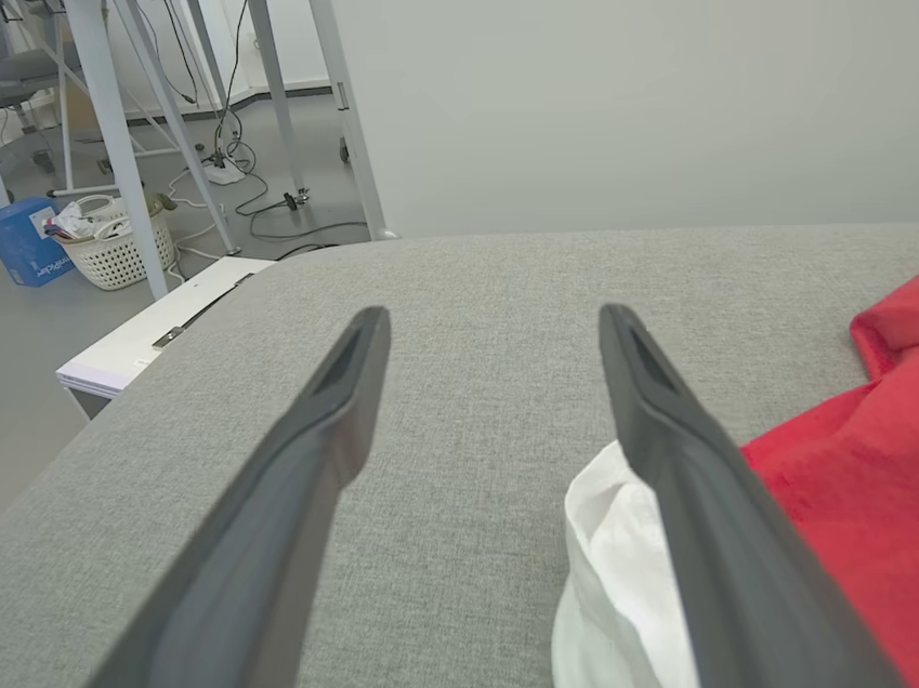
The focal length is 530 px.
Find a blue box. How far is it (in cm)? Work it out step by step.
Pixel: (27, 249)
Edge pixels: (12, 203), (47, 280)
Size in pixels = √((47 - 12)² + (280 - 203)²) = 85 px
Actual size ≈ 21.4 cm
Distance = focal length × actual size / size in pixels = 530 × 21.4 / 85 = 133.4 cm
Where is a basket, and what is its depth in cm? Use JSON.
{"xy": [109, 265], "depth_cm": 125.1}
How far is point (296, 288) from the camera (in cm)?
43.2
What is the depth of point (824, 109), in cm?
54.8
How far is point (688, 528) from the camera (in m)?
0.07
